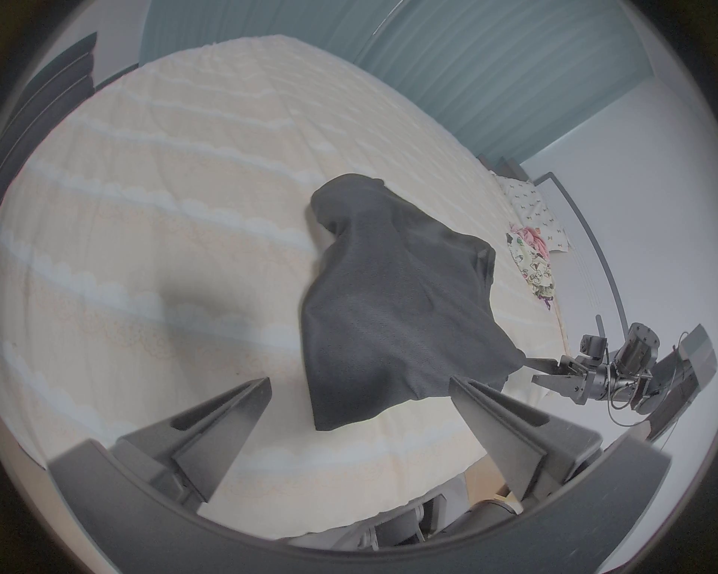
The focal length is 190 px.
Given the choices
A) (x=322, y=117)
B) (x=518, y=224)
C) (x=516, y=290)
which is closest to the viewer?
(x=322, y=117)

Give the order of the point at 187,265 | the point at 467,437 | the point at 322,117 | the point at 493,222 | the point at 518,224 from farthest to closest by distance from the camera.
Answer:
1. the point at 518,224
2. the point at 493,222
3. the point at 322,117
4. the point at 467,437
5. the point at 187,265

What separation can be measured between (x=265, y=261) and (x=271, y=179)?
0.278 feet

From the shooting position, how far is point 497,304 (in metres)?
0.33

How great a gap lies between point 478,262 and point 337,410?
279 mm

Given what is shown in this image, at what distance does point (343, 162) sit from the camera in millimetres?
212

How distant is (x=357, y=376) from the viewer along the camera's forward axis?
0.12 m

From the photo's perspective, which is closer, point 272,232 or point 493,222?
point 272,232

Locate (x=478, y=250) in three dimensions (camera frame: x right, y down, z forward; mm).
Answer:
(192, -58, 278)

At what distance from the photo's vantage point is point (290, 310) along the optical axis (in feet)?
0.41

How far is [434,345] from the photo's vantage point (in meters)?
0.16

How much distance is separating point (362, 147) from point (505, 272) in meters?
0.44

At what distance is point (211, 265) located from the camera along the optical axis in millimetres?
107

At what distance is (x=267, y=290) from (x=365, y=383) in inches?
3.56

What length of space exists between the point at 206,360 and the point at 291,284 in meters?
0.07

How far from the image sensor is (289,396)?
0.11 metres

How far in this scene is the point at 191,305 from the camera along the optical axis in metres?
0.09

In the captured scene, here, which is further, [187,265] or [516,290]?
[516,290]

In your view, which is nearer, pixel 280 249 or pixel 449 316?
pixel 280 249

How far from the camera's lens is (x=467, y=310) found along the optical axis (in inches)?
7.48

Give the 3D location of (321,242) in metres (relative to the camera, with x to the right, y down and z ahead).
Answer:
(-0.031, -0.037, 0.158)

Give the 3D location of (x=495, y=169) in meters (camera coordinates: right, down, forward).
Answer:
(1.297, -1.114, 1.415)

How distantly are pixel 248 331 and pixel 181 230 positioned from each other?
8.5 centimetres
